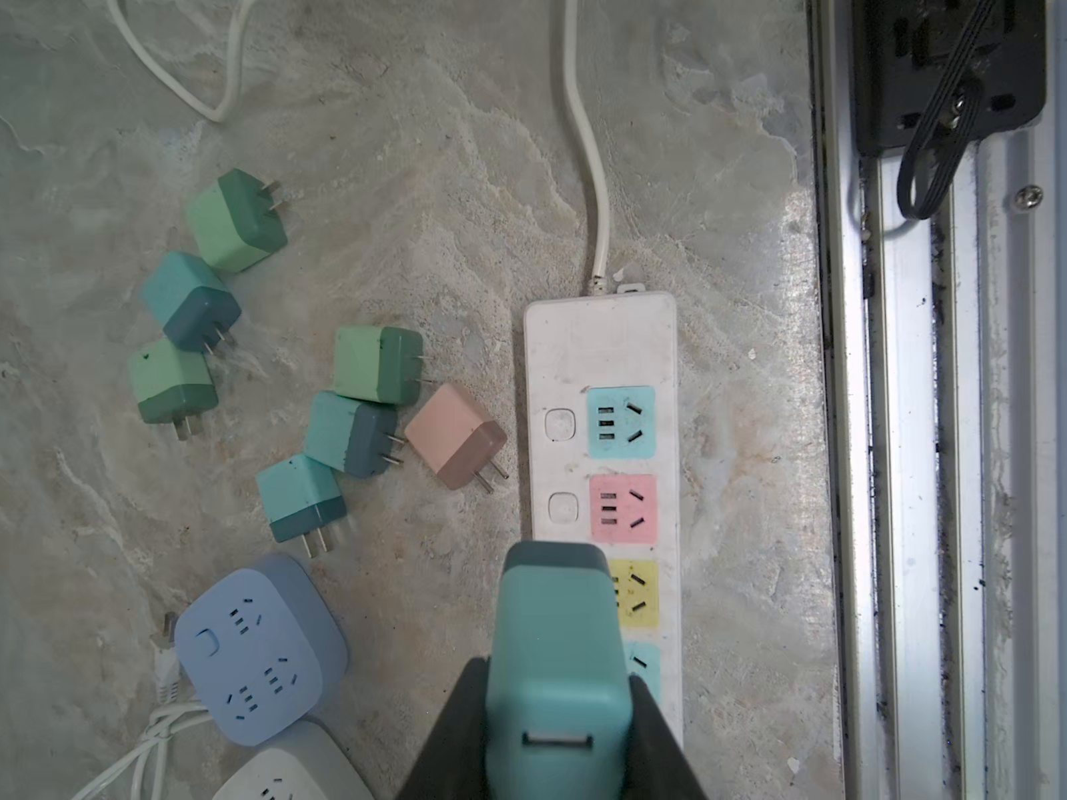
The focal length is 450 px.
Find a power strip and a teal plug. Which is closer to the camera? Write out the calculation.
Power strip: at (601, 351), depth: about 22.9 cm
Teal plug: at (557, 701), depth: about 7.4 cm
Depths: 7.4 < 22.9
Closer: teal plug
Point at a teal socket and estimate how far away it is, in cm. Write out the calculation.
Pixel: (619, 409)
Edge pixels: (588, 423), (654, 422)
Span in pixels = sqrt((654 - 588)^2 + (423 - 422)^2) = 66 px
Actual span: about 3.4 cm
Depth = focal length * actual span / span in pixels = 450 * 3.4 / 66 = 23.2 cm
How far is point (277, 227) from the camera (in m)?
0.289
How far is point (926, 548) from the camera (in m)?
0.230
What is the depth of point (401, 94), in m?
0.272
